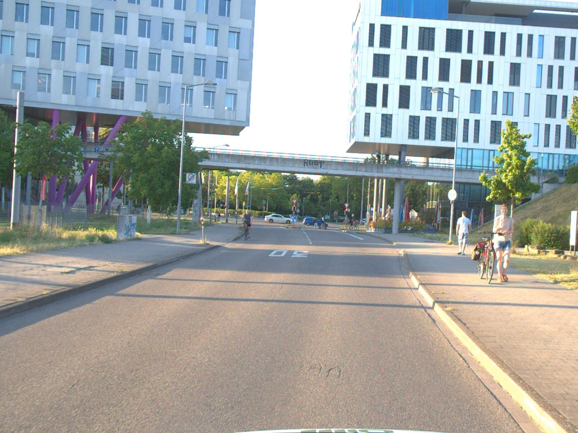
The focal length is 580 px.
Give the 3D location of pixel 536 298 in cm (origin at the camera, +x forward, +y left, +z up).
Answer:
(1090, -471, -149)

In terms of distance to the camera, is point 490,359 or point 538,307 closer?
point 490,359

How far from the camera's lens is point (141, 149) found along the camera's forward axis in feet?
139

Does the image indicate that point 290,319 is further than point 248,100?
No

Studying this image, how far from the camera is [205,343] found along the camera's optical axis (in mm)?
7242

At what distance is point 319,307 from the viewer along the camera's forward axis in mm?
10194

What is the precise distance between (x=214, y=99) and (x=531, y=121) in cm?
3933

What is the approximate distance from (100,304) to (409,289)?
6535mm

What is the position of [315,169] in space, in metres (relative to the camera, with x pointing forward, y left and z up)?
(59.28, -2.74, 4.56)

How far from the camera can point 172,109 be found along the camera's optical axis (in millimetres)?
72392

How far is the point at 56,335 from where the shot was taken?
7.70 meters

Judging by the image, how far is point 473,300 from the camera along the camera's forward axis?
10.6 metres

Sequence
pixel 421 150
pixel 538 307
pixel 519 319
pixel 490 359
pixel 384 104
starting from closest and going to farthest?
pixel 490 359, pixel 519 319, pixel 538 307, pixel 384 104, pixel 421 150

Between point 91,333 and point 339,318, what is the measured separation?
361cm

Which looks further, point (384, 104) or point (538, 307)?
point (384, 104)

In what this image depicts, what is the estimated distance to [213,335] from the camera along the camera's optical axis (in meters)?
7.71

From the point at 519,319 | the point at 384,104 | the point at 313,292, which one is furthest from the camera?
the point at 384,104

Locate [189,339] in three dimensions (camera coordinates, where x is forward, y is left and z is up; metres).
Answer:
(7.50, 1.26, -1.49)

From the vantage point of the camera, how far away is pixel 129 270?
15130 mm

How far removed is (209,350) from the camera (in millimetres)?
6942

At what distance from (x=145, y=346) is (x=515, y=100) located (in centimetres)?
7170

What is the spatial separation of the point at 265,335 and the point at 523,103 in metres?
70.8

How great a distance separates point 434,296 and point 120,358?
21.5ft
